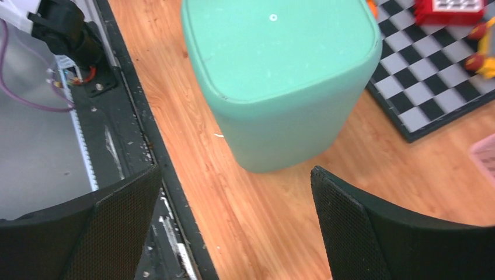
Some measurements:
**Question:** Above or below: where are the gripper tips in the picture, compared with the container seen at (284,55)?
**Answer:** The gripper tips appear below the container seen at (284,55) in the picture.

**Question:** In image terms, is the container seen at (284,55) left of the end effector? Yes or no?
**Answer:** no

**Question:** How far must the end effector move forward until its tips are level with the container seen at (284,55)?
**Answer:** Roughly 12.7 centimetres ahead of the tips.

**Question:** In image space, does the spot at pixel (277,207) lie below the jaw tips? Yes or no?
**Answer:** Yes.

